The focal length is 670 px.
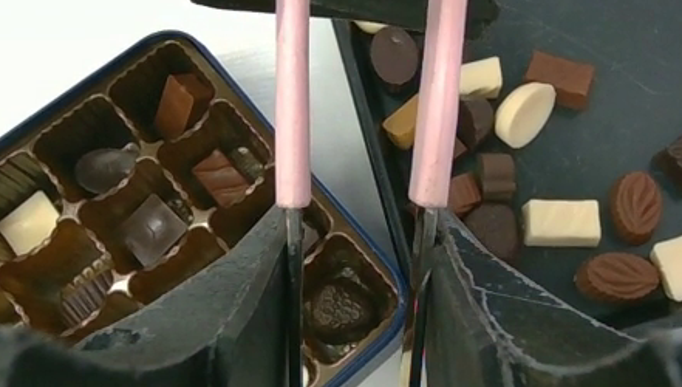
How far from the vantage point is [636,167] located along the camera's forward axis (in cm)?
33.5

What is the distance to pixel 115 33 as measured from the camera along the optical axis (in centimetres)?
39.1

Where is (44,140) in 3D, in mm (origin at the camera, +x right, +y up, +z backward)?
(-139, 26, -318)

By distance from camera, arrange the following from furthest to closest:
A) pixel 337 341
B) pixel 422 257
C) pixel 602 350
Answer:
pixel 337 341
pixel 422 257
pixel 602 350

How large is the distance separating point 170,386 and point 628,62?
357 mm

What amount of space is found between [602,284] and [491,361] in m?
0.26

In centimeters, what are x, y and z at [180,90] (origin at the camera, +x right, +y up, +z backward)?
(-7.9, 5.1, -33.1)

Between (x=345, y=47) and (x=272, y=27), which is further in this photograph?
(x=272, y=27)

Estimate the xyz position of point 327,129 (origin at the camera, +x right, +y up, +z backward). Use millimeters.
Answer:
(-7, 35, -359)

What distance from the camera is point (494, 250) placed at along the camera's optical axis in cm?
31.4

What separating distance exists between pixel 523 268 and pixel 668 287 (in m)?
0.07

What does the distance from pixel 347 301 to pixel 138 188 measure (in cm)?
11.2

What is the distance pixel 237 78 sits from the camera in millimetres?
373

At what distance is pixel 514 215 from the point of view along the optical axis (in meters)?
0.33

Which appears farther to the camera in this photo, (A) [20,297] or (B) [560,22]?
(B) [560,22]

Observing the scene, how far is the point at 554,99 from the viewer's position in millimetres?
342

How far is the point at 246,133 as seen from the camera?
320 millimetres

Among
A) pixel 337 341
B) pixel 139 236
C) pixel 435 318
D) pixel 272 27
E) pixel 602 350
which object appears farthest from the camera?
pixel 272 27

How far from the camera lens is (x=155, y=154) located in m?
0.31

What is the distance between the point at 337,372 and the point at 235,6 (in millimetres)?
152

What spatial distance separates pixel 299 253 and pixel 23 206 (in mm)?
258

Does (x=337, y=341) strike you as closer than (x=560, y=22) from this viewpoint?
Yes

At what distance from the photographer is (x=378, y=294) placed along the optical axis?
0.30 m
